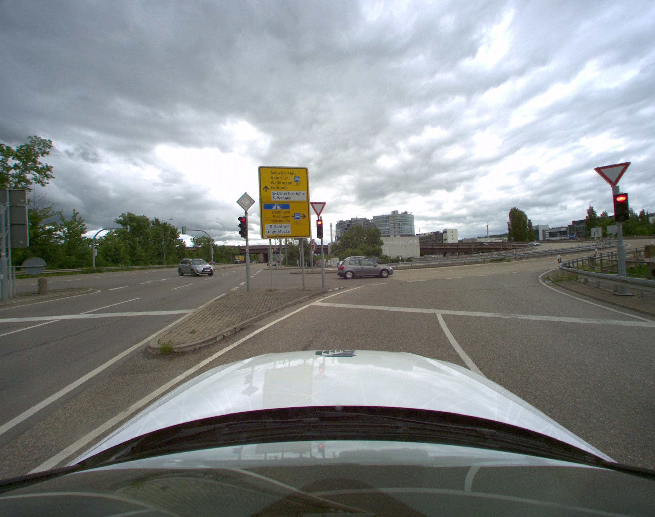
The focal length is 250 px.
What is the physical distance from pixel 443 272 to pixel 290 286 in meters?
14.3

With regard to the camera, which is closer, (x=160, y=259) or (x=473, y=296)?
(x=473, y=296)

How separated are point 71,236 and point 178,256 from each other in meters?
35.1

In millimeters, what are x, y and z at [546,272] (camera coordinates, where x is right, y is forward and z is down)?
(15003, 17144, 1091)

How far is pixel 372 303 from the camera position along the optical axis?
8.03 metres

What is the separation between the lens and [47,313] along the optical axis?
7.34m

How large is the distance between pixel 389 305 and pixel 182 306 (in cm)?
687

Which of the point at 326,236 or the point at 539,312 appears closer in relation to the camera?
the point at 539,312

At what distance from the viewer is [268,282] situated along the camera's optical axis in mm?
16366

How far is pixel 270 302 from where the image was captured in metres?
7.78

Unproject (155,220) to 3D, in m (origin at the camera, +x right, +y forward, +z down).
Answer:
(-39.47, 54.64, -8.12)

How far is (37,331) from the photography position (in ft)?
17.8

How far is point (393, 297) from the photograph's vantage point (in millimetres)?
9010

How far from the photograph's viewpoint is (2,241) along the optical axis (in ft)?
29.8

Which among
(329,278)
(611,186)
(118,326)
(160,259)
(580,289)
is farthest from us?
(160,259)

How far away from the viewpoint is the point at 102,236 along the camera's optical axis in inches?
1557

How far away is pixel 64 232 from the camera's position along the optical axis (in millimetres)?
32102

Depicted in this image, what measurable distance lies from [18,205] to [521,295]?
66.2 feet

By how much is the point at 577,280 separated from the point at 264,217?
15119 millimetres

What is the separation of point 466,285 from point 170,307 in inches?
499

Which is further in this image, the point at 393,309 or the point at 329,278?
the point at 329,278

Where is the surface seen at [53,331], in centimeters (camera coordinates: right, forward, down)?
(-616, 542, 163)

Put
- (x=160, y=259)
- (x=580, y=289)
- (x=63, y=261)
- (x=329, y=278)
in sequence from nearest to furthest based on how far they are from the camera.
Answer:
(x=580, y=289)
(x=329, y=278)
(x=63, y=261)
(x=160, y=259)
